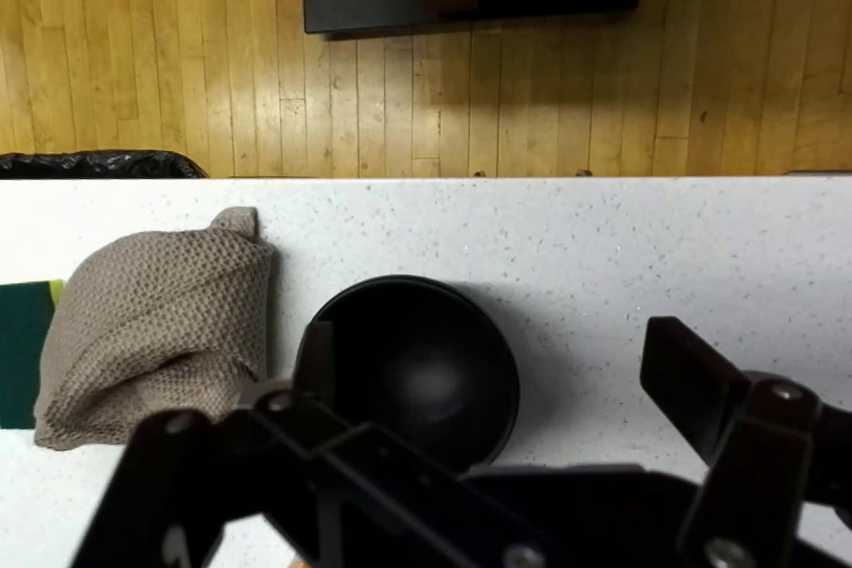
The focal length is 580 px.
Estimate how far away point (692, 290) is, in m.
0.322
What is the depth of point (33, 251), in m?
0.420
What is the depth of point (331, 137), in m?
1.243
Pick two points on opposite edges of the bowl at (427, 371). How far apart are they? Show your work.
True size ~ 11.6 cm
Edge pixels: (317, 313), (516, 410)
Apparent size = sqrt((516 - 317)**2 + (410 - 313)**2) = 221 px
